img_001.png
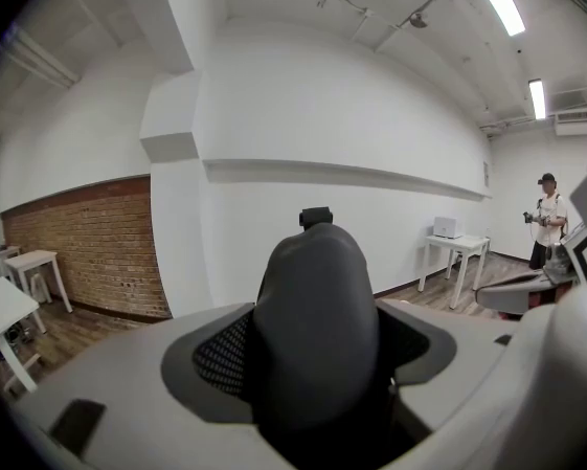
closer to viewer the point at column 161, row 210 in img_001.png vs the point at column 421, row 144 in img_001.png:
the point at column 161, row 210 in img_001.png
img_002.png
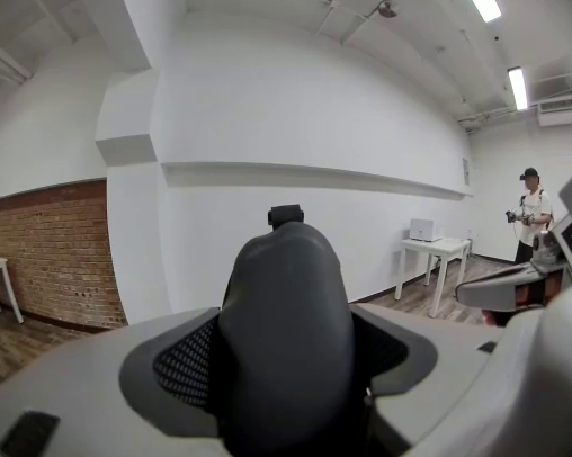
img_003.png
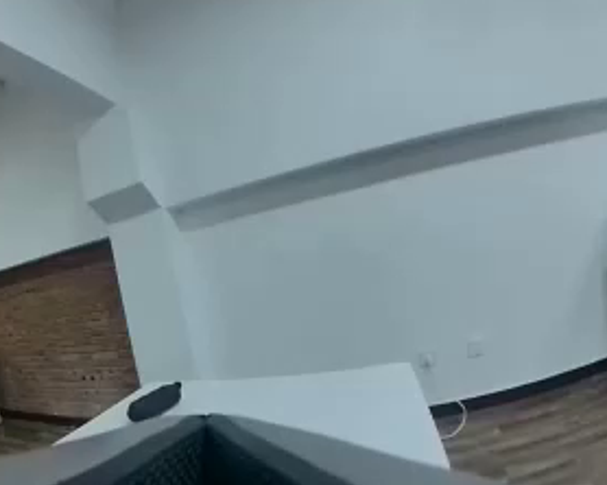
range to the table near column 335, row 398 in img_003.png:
0.69 m
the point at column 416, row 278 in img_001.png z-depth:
1.86 m
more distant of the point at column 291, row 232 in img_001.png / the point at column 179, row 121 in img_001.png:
the point at column 291, row 232 in img_001.png
